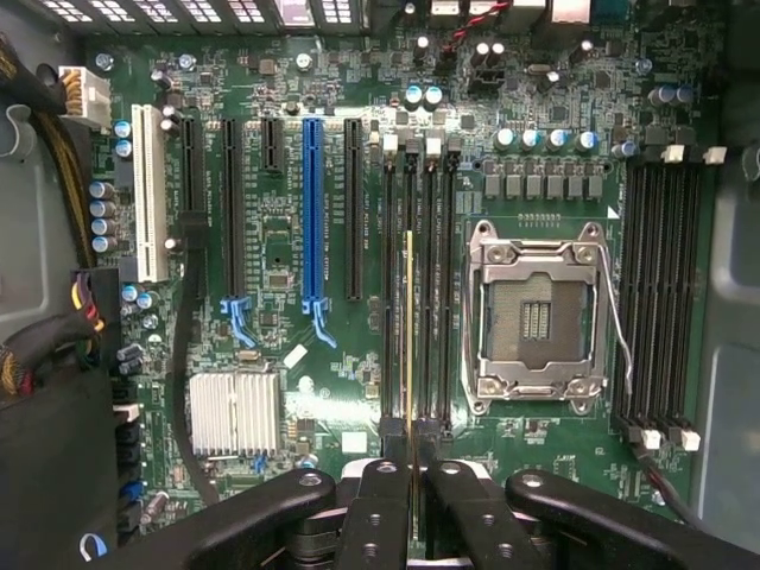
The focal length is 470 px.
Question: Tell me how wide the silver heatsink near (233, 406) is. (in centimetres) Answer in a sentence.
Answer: A gripper closing on the silver heatsink near (233, 406) needs an opening of about 4.5 centimetres.

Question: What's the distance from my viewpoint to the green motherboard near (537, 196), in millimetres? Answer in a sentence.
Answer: From the lens, the green motherboard near (537, 196) is about 238 millimetres away.

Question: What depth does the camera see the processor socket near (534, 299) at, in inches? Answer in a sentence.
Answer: In this image, the depth of the processor socket near (534, 299) is roughly 9.5 inches.

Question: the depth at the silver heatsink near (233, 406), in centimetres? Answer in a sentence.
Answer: From the viewpoint of this photo, the silver heatsink near (233, 406) is 24.5 centimetres away.

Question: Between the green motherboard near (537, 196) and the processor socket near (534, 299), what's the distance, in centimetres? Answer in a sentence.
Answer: The distance from the green motherboard near (537, 196) to the processor socket near (534, 299) is 5.3 centimetres.

